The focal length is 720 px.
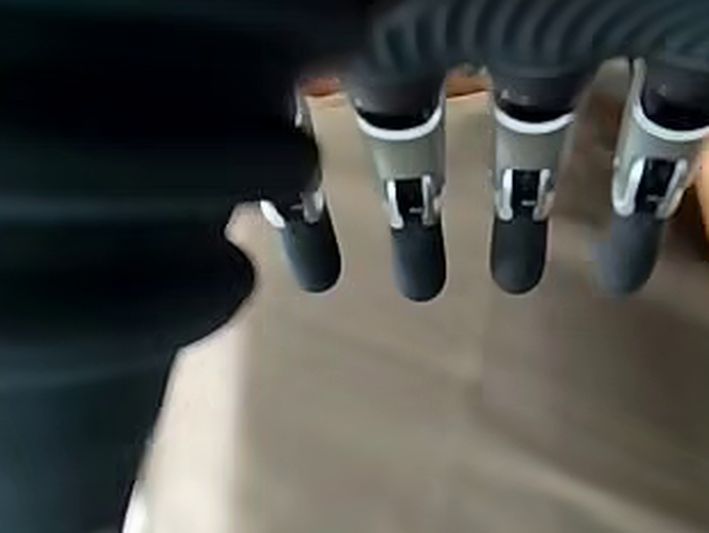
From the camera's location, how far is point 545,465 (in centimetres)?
44.7

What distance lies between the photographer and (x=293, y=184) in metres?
0.070

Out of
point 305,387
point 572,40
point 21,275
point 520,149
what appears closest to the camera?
point 21,275

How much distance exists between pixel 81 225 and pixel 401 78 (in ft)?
0.185

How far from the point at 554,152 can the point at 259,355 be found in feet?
1.005

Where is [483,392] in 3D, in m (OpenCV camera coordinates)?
(0.085, 0.082, 0.461)

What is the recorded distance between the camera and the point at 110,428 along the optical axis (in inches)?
2.60

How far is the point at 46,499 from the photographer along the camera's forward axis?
0.209ft

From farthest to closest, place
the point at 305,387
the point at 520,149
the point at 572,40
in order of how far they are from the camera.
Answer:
1. the point at 305,387
2. the point at 520,149
3. the point at 572,40

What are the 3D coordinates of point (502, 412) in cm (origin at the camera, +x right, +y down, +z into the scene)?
(9.6, 9.5, 45.7)

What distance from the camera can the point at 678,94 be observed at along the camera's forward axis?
0.373 feet

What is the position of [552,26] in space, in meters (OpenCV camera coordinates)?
(0.021, -0.025, 0.080)

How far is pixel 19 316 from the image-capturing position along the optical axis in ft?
0.190

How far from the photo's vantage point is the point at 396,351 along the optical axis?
45.8 cm

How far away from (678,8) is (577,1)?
0.038 ft

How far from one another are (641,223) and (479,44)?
0.082 m

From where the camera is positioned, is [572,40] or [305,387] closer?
[572,40]

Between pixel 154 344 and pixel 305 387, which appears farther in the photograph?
pixel 305 387

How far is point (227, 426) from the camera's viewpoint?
0.403 metres

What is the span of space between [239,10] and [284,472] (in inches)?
14.26

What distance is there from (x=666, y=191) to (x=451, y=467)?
1.030 ft

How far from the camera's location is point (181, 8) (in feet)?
0.187

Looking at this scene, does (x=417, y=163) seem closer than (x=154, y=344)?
No
